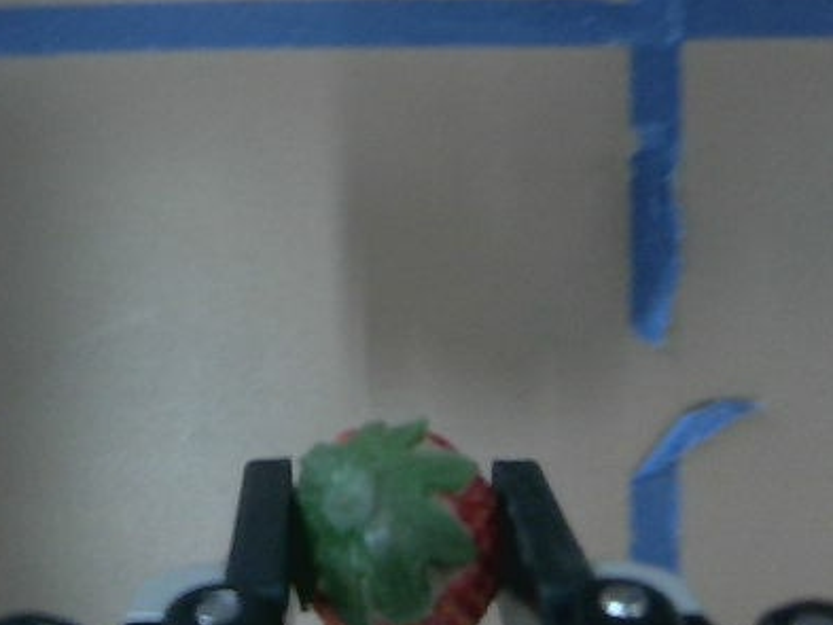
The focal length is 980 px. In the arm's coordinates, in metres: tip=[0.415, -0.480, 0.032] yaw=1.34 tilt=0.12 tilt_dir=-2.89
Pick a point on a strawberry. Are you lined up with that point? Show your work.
Strawberry: at (395, 505)
Spot straight below the gripper: (391, 522)
Offset right in the image ≈ 0.001 m
Offset up in the image ≈ 0.013 m
Image right, in the arm's axes = (cos(yaw), sin(yaw)) = (cos(1.34), sin(1.34)) = (0.229, 0.973)
Image up, in the arm's axes = (-sin(yaw), cos(yaw)) = (-0.973, 0.229)
Move = offset right · image right + offset up · image up = 0.001 · (0.229, 0.973) + 0.013 · (-0.973, 0.229) = (-0.012, 0.004) m
Goal = tip + move = (0.415, -0.480) + (-0.012, 0.004) = (0.403, -0.476) m
Length of the move = √((-0.012)² + 0.004²) = 0.013 m
Lined up (within 0.02 m)? 0.013 < 0.02, so yes
